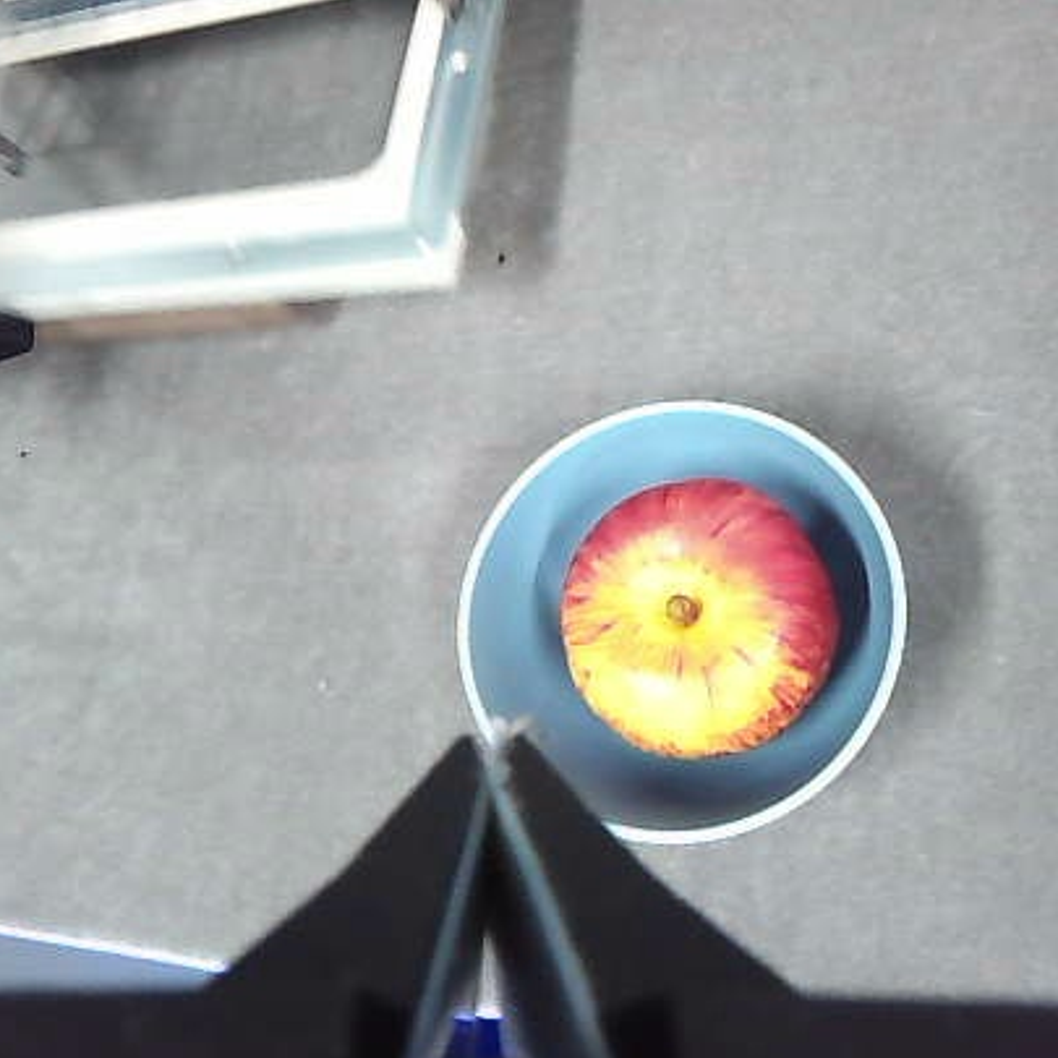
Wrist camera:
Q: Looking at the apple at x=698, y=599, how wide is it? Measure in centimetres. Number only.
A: 6.9
